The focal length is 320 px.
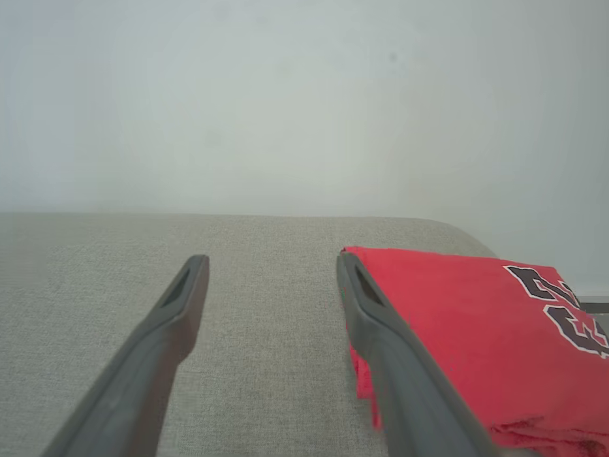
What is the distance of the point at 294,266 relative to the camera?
344 millimetres

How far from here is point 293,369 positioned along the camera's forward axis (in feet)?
0.767

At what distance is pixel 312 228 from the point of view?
42.3 centimetres

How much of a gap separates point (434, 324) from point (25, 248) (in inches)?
16.53

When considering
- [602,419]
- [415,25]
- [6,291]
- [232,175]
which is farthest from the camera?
[232,175]

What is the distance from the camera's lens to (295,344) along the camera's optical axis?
0.253 metres

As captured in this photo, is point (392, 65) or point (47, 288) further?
point (392, 65)

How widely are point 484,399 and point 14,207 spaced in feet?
2.537

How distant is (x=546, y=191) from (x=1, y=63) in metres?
0.945

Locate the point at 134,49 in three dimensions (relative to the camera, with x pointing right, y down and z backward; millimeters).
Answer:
(-250, -264, -471)

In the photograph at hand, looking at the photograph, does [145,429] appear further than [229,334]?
No

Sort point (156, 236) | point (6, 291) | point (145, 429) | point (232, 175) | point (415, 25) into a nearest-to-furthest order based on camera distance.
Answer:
point (145, 429) < point (6, 291) < point (156, 236) < point (415, 25) < point (232, 175)

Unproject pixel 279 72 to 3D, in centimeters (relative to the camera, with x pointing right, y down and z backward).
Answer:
(-4.0, -23.5, -50.0)

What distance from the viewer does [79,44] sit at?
0.462 m

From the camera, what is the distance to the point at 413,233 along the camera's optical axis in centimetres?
44.7

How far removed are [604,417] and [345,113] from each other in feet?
1.549

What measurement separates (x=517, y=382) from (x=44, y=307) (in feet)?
1.197

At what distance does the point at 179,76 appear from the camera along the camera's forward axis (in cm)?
49.3

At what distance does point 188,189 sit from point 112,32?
25.1cm

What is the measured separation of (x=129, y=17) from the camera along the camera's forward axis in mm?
454

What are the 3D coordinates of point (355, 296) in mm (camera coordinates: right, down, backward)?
(15, 20, -93)

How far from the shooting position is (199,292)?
9.3 cm
